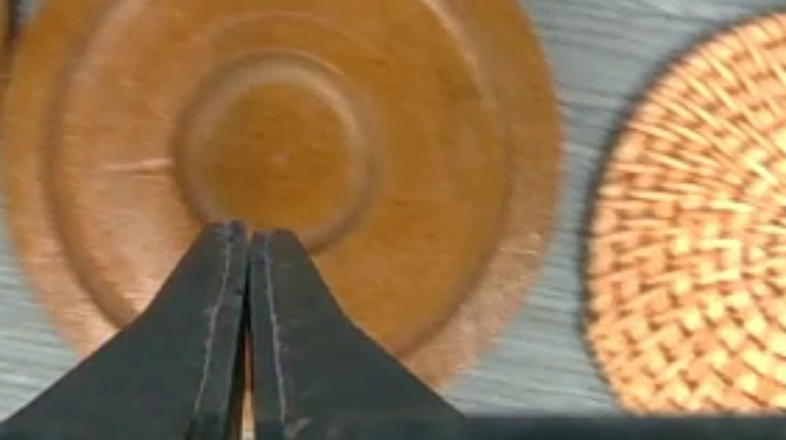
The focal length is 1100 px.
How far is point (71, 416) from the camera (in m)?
0.08
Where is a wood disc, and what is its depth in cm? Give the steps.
Pixel: (291, 51)
Endpoints: (10, 93), (559, 145)
Span in pixels = sqrt((559 - 10)**2 + (145 - 93)**2) = 551 px
Real span ~ 10.7 cm
Depth = focal length * real span / span in pixels = 1100 * 10.7 / 551 = 21.4 cm
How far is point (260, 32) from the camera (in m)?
0.21
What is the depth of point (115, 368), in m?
0.09
